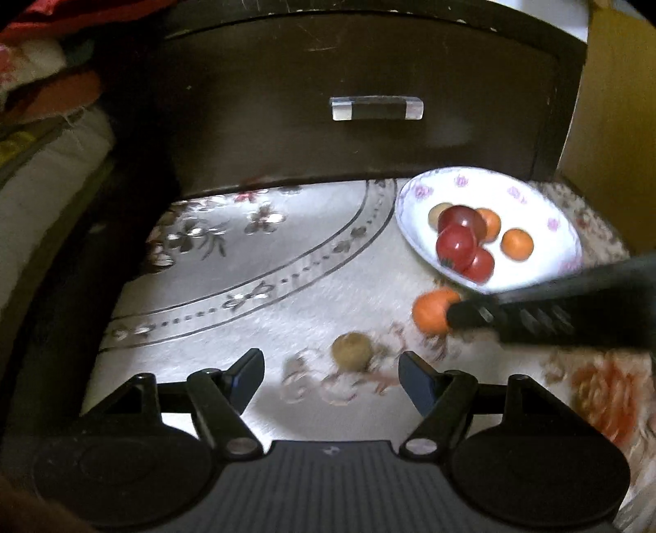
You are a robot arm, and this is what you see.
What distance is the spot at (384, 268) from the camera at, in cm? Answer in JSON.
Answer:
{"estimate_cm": 24.8}
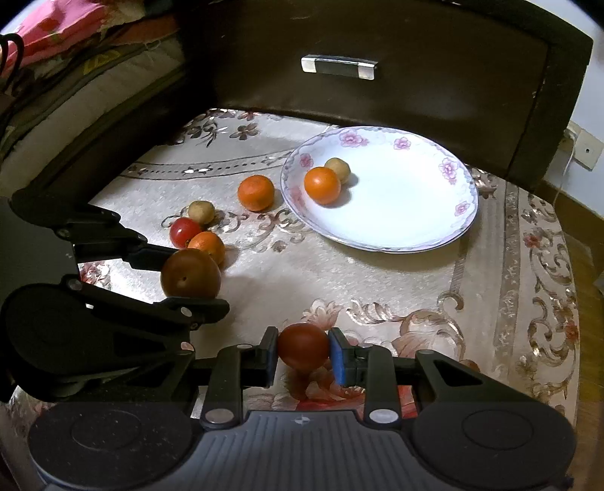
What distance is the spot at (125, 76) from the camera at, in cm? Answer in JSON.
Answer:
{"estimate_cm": 27.4}
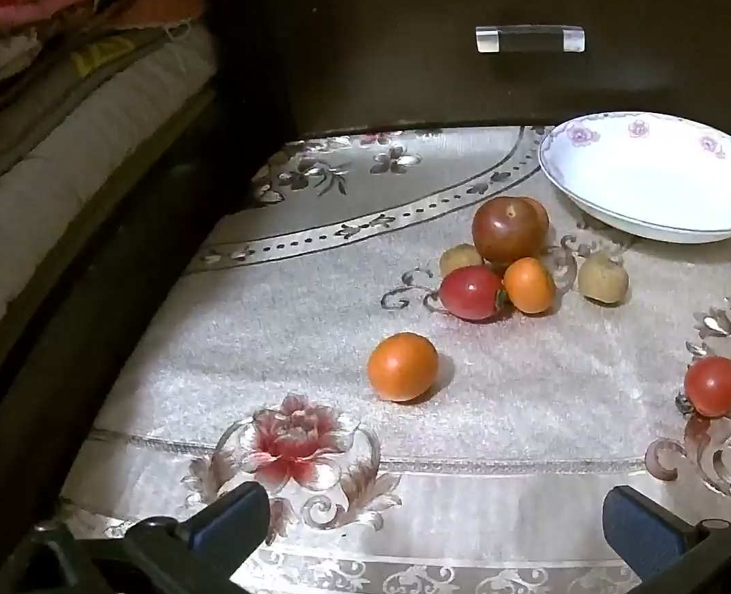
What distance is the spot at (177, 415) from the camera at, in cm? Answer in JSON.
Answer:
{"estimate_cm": 25.8}
